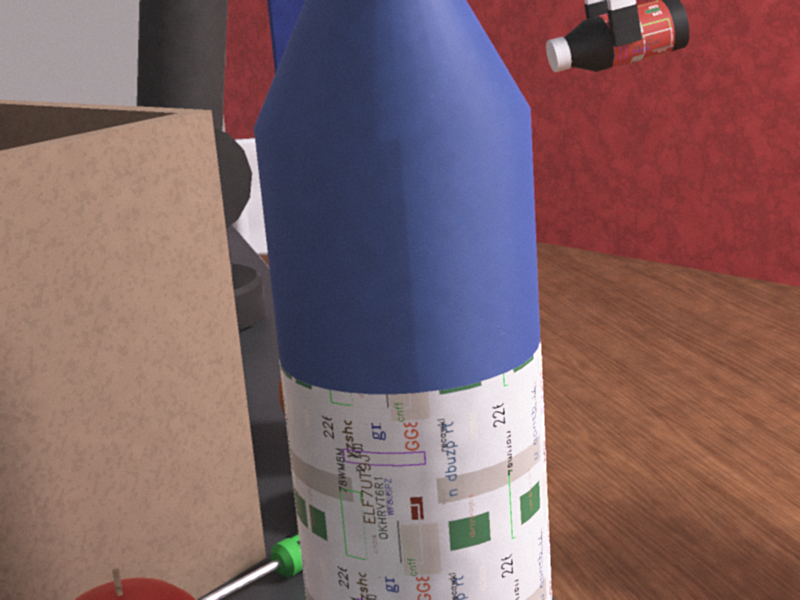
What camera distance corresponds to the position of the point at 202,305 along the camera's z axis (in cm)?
53.2

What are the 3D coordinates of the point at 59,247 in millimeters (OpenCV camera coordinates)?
(-134, -21, 470)

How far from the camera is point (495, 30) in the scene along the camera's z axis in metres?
4.461

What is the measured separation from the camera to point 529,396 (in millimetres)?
385

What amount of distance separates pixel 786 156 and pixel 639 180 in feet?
1.875

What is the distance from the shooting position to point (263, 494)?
65.3 centimetres

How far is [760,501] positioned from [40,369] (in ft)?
7.292

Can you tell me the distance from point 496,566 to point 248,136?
18.093 feet

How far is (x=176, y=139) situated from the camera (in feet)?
1.667

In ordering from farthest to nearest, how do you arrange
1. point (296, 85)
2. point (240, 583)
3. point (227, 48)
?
1. point (227, 48)
2. point (240, 583)
3. point (296, 85)

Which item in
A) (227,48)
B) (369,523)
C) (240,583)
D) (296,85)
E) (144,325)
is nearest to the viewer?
(296,85)

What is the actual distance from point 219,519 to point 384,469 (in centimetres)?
21.0

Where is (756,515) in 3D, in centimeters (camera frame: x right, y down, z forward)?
(72.2, 43.6, 241.6)

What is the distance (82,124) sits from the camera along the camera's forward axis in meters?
0.567

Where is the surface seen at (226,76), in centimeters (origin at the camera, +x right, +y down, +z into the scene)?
(-84.1, -108.3, 578.1)

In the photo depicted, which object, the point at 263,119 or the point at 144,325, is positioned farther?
the point at 144,325

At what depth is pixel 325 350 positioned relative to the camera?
366mm

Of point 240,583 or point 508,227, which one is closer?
point 508,227

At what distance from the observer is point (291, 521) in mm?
620

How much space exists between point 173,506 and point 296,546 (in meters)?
0.064

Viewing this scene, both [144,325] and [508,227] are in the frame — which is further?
[144,325]

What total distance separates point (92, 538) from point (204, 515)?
6.2cm

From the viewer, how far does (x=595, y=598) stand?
2.168 m
